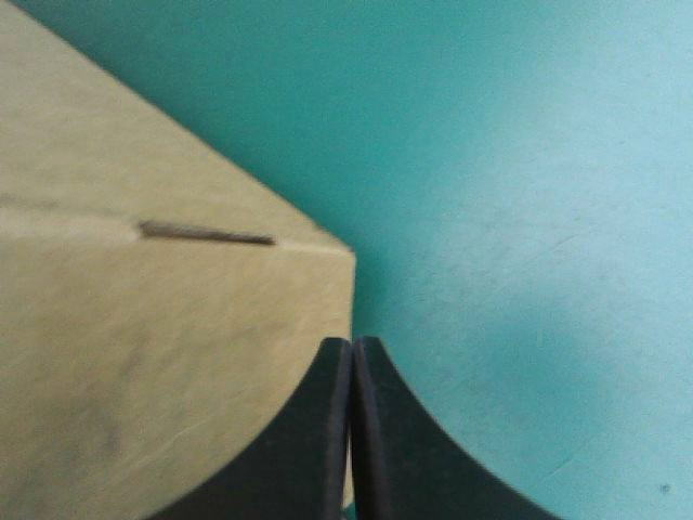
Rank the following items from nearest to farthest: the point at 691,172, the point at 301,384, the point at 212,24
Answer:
the point at 301,384 < the point at 691,172 < the point at 212,24

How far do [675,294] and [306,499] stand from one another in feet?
0.71

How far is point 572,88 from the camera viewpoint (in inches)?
9.78

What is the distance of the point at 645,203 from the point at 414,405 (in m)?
0.19

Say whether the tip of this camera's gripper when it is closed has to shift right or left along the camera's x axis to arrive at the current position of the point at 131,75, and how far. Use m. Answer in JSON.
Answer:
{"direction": "left", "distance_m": 0.134}

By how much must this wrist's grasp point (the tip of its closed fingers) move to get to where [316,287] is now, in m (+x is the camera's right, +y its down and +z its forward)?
(-0.012, -0.012, 0.082)

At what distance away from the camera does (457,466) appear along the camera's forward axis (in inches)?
2.83

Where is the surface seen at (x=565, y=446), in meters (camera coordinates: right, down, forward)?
(0.095, 0.091, 0.233)

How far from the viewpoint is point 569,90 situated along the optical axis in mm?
249

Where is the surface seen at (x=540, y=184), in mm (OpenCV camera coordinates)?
(91, -23, 249)

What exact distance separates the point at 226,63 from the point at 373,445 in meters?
0.28

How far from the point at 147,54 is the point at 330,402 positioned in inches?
11.93

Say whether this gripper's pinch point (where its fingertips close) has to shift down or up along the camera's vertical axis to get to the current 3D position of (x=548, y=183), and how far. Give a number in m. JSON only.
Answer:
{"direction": "up", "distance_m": 0.056}

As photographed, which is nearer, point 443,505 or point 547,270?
point 443,505

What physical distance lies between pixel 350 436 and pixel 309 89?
223mm

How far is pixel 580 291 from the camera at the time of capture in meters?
0.24

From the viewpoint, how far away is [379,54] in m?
0.28

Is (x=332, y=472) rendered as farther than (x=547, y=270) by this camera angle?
No

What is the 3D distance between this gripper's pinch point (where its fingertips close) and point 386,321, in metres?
0.14

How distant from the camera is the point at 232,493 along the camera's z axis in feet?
0.21

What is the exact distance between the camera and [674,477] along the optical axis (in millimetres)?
219

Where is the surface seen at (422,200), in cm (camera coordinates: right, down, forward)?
(3.9, -1.7, 26.6)

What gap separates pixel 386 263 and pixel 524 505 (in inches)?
8.14

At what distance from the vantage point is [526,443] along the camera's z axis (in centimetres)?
23.8

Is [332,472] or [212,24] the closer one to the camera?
[332,472]

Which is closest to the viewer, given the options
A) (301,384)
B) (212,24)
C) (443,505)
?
(443,505)

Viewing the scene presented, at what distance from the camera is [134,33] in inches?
13.23
